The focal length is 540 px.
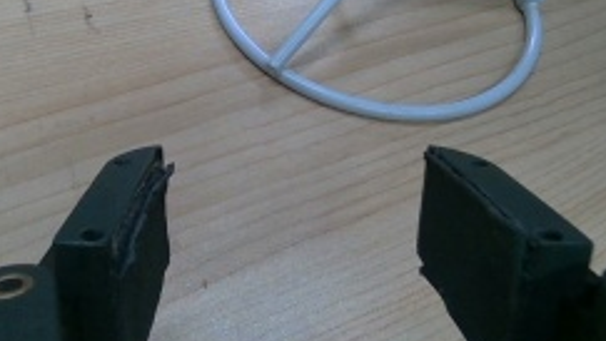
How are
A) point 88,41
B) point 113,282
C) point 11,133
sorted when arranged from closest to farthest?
point 113,282 → point 11,133 → point 88,41

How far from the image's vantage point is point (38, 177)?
0.156 meters

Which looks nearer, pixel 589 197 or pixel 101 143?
pixel 101 143

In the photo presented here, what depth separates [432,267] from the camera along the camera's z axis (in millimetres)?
101

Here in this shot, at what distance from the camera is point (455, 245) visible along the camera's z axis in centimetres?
9.2

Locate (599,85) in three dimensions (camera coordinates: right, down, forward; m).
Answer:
(0.112, -0.033, 0.220)

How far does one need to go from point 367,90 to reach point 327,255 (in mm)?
68

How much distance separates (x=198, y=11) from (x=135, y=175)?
135mm

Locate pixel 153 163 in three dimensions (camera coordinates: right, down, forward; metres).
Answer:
(-0.027, -0.001, 0.094)

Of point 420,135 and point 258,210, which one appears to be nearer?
point 258,210

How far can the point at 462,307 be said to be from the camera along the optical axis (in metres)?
0.091

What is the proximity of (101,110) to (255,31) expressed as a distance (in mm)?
67

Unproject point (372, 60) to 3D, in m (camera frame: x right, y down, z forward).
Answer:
(0.026, -0.041, 0.207)

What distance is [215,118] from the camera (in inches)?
7.07

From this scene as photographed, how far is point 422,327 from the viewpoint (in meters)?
0.154

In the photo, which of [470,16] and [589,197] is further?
[470,16]

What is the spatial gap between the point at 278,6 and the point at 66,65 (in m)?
0.086

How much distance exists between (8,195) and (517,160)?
0.165 m

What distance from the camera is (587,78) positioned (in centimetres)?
22.2

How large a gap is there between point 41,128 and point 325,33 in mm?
111

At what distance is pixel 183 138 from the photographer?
0.173m

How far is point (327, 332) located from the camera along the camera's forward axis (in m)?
0.148

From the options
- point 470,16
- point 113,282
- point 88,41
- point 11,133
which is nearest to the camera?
point 113,282
